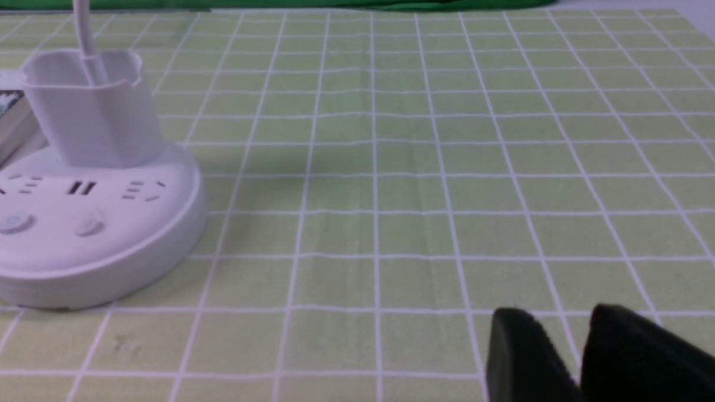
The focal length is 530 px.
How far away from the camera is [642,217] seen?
0.34 meters

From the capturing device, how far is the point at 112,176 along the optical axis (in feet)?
1.10

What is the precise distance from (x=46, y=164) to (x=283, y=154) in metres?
0.15

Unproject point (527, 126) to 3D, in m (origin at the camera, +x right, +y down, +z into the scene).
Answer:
(0.137, -0.060, 0.429)

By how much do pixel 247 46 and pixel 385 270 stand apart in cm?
33.6

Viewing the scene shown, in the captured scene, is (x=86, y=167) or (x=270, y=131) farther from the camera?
(x=270, y=131)

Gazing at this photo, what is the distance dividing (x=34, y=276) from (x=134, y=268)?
4.7 cm

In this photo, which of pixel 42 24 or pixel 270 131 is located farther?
pixel 42 24

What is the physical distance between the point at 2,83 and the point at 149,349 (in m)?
0.27

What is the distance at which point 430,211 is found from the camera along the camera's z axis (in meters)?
0.35

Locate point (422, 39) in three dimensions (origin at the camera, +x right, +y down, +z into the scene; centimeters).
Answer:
(6.8, -16.9, 55.7)

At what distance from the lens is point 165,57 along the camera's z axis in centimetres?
53.2

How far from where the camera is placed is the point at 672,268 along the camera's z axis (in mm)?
311

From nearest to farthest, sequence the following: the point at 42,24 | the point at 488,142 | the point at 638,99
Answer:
the point at 488,142 < the point at 638,99 < the point at 42,24

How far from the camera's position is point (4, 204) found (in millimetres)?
314

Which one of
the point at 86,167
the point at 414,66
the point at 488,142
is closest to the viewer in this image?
the point at 86,167

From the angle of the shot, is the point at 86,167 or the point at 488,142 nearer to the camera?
the point at 86,167

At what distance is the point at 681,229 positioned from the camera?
0.34 metres

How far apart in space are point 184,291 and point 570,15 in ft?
1.67

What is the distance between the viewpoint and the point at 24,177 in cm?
33.4

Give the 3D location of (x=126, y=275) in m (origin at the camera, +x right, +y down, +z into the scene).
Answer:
(-0.126, 0.041, 0.293)

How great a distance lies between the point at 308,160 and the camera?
399 mm

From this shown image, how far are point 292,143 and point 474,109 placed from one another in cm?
15.6
